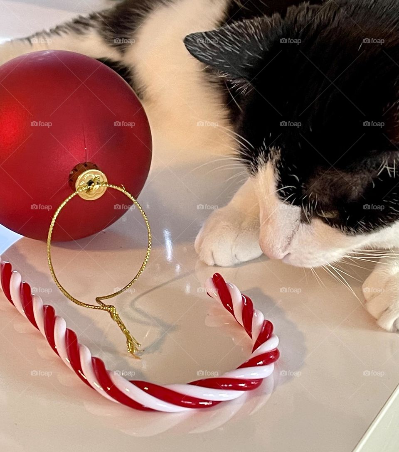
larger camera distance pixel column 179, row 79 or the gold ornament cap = pixel column 179, row 79
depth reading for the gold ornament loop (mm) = 329
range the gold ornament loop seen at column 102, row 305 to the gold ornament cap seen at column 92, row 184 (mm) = 50
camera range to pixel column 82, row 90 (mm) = 340
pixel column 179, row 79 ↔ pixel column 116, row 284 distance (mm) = 139
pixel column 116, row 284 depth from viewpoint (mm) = 363
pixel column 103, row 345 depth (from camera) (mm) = 328
